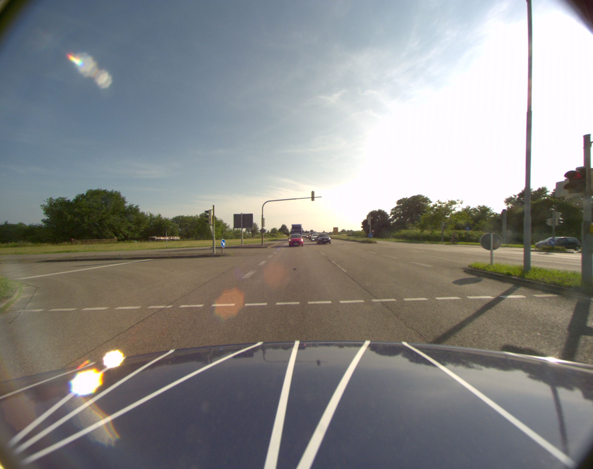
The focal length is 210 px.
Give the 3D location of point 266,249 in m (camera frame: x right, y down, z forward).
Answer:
(-3.14, 1.33, 21.20)

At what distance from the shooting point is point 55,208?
51.5m

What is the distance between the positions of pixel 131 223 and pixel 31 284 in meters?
66.7

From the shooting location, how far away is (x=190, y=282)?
767 cm

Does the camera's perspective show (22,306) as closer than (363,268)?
Yes

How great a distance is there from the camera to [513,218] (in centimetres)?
4871

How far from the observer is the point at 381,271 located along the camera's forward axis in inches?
339

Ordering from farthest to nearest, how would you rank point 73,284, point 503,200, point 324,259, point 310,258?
point 503,200
point 310,258
point 324,259
point 73,284

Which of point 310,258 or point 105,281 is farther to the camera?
point 310,258

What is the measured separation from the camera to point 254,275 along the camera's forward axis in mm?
8484

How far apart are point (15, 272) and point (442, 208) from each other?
1991 inches

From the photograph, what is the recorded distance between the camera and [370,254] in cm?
1453

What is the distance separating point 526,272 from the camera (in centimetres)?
589

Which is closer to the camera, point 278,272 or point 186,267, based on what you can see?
point 278,272

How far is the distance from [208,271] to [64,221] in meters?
67.5

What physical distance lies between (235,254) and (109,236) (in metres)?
63.7

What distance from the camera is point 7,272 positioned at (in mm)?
11343

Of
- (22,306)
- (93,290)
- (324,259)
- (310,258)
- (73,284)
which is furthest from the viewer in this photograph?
(310,258)

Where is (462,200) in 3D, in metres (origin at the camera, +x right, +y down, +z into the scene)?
(30.65, -6.79, 38.81)

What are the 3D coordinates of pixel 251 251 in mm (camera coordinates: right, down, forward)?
(-4412, 1400, 19866)

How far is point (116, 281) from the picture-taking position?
8.00 metres

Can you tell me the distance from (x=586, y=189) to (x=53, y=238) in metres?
79.5

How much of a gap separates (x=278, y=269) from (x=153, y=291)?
483cm
